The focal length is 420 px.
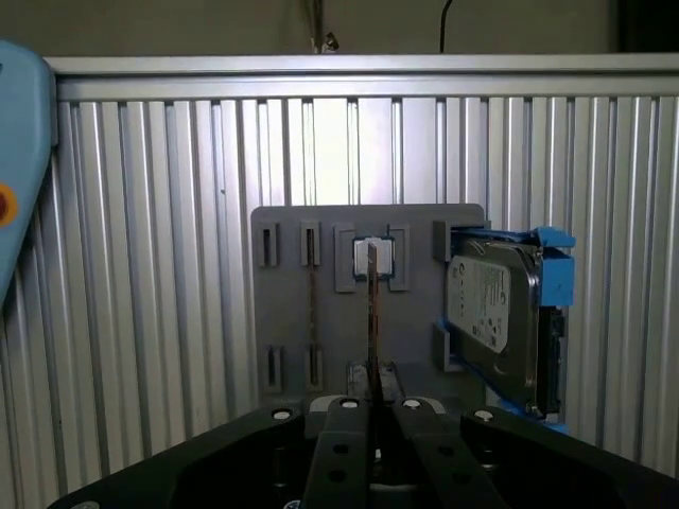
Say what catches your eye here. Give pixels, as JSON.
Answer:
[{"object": "ram", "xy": [372, 317]}]

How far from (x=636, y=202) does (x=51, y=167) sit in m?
0.525

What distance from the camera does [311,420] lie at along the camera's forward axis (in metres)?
0.111

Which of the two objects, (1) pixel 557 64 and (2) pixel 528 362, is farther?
(1) pixel 557 64

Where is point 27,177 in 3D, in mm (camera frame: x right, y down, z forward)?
(-247, -65, 327)

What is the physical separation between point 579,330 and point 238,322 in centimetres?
32.0

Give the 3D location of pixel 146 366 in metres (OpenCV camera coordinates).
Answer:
(-0.175, 0.097, 0.377)

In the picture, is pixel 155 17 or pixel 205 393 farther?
pixel 155 17

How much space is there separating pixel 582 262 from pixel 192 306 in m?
0.362

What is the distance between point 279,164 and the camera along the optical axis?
0.365m

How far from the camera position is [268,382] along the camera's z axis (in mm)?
358

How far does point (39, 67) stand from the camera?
320 millimetres

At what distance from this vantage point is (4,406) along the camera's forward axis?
37.6 centimetres

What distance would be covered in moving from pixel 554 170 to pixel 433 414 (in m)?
0.341

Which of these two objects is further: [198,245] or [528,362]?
[198,245]

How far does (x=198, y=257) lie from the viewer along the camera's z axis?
0.370 m

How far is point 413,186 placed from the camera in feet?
1.224

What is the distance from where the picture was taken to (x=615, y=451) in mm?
409
